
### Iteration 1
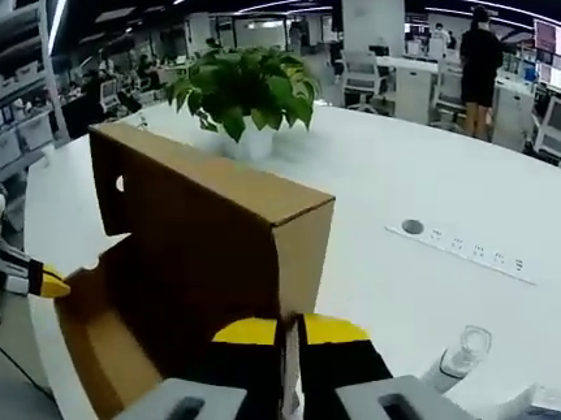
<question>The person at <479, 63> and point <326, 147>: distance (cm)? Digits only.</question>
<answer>222.0</answer>

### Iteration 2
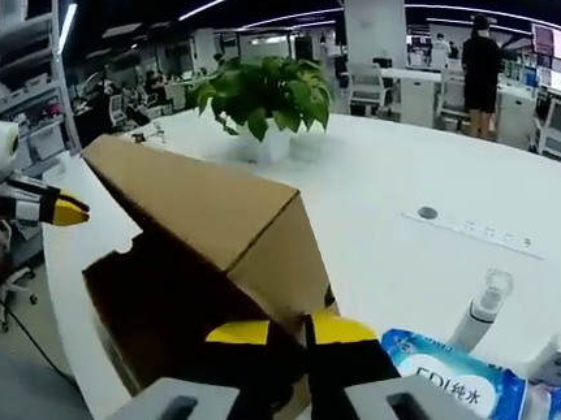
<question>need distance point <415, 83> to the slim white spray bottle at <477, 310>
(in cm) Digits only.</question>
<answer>302.9</answer>
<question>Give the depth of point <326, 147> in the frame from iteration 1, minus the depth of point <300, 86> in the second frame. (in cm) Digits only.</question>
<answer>14.2</answer>
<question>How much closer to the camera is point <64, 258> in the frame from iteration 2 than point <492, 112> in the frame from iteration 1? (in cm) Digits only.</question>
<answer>153.2</answer>
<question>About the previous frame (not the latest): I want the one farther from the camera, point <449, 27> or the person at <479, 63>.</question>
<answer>point <449, 27></answer>
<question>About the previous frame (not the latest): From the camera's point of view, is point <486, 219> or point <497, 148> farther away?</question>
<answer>point <497, 148></answer>
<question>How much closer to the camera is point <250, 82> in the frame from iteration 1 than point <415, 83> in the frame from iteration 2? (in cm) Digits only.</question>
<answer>194.4</answer>
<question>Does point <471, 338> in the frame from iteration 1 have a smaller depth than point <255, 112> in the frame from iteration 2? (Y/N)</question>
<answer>Y</answer>
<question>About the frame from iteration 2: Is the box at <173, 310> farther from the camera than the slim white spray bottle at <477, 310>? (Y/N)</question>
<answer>Y</answer>
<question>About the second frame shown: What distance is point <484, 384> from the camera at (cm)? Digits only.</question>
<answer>16.5</answer>
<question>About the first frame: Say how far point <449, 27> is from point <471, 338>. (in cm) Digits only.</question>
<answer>635.3</answer>
